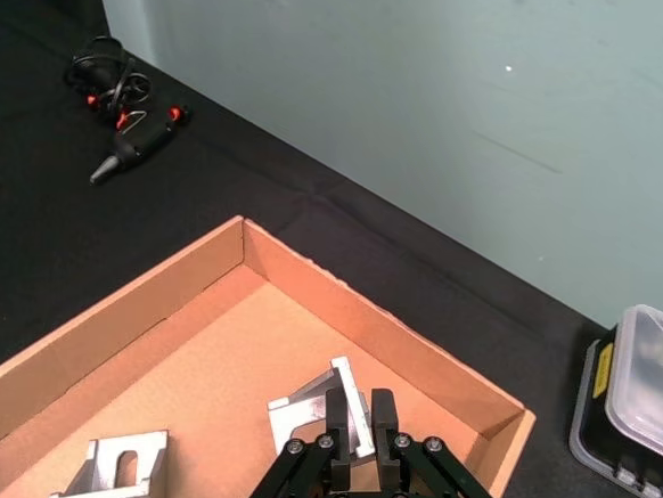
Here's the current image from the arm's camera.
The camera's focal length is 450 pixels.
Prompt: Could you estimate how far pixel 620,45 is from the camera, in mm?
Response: 445 mm

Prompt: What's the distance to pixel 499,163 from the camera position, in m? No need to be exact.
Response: 0.59 m

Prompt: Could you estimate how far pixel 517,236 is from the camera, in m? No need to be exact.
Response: 0.63 m

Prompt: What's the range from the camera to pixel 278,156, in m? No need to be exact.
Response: 0.40 m

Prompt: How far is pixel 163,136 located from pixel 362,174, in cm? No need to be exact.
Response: 42 cm

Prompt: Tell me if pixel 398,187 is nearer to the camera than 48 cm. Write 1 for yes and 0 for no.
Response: 0

